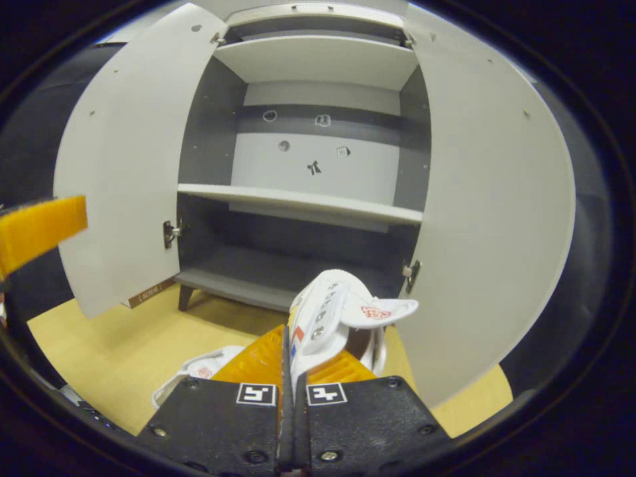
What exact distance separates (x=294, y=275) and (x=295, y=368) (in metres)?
0.121

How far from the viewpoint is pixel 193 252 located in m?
0.191

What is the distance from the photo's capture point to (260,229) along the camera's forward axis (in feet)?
0.837

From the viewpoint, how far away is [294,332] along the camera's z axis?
11.7 cm

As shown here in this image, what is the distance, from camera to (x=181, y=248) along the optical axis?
17.0cm

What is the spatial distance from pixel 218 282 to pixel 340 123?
252mm

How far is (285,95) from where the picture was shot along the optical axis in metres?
0.231

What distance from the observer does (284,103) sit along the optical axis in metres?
0.234

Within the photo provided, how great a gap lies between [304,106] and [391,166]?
14.6 cm

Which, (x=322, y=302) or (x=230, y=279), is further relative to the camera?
(x=230, y=279)

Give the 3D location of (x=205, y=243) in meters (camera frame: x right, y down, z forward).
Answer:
(-0.126, 0.006, 0.215)

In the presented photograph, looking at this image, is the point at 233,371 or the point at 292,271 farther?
the point at 292,271

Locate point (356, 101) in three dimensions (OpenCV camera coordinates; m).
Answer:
(0.060, -0.209, 0.227)

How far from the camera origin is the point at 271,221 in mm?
252

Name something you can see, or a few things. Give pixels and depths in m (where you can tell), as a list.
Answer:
- table (120, 354)
- held shoe (338, 311): 0.114 m

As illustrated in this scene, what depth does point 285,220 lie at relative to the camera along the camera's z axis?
25.0 centimetres

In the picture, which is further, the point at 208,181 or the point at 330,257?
the point at 330,257

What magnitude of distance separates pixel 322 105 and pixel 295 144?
0.256ft
